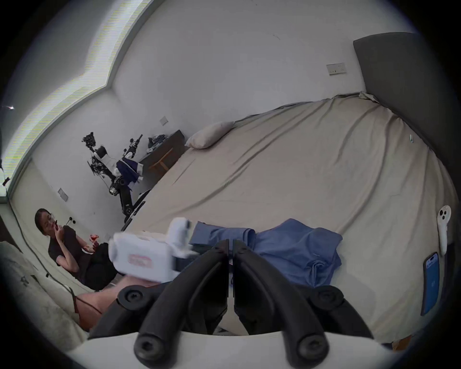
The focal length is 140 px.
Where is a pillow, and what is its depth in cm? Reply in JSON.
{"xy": [210, 135], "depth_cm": 112.5}
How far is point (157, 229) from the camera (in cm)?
62.6
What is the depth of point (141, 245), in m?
0.153
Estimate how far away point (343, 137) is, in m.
0.449
